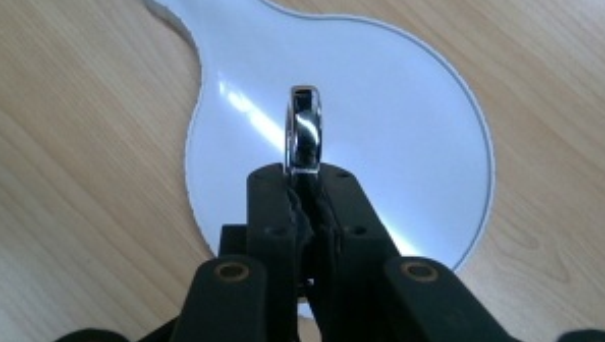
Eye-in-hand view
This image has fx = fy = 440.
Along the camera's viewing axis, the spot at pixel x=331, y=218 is 0.09 meters out.
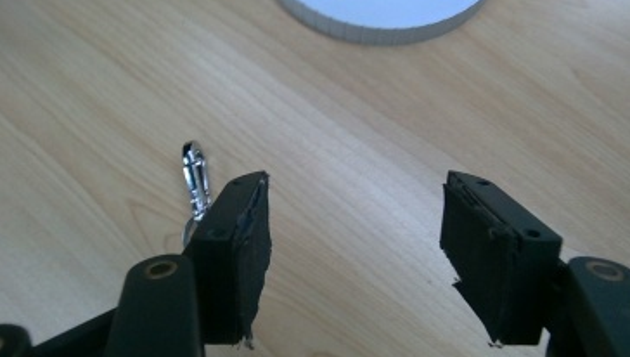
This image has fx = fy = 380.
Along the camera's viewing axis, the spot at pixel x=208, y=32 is 0.24 meters out.
